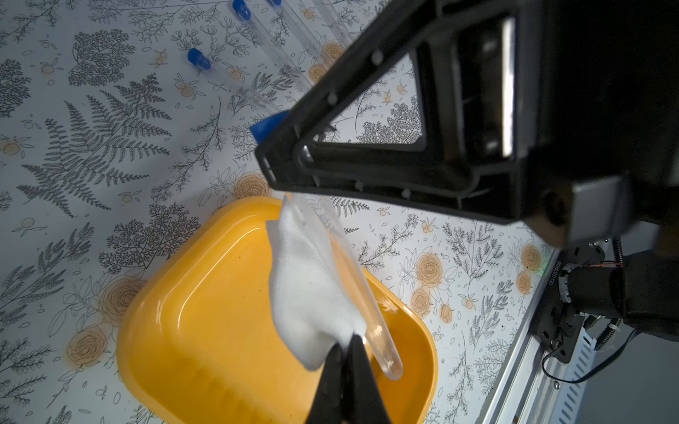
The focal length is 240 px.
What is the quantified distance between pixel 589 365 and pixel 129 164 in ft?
2.136

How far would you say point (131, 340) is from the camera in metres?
0.166

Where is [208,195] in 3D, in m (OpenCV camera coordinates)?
(-0.144, -0.016, 0.257)

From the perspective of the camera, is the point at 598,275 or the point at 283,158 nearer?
the point at 283,158

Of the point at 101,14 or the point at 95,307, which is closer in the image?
the point at 95,307

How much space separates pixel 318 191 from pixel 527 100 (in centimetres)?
5.8

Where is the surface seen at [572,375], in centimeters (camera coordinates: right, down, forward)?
(33.1, 22.2, 34.3)

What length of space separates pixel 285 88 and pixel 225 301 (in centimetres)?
24.6

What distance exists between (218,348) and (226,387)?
33 mm

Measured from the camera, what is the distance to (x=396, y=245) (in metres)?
0.307

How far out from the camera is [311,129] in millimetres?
70

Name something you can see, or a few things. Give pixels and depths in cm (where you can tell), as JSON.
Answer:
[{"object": "cloth", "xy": [309, 293]}, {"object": "tray", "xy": [176, 312], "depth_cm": 22.4}]

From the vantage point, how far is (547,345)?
335 millimetres

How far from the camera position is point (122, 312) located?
0.218 metres

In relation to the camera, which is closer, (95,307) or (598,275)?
(95,307)

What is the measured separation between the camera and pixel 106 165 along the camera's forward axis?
0.773 ft

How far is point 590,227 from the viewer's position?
0.056 meters

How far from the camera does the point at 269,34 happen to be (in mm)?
313
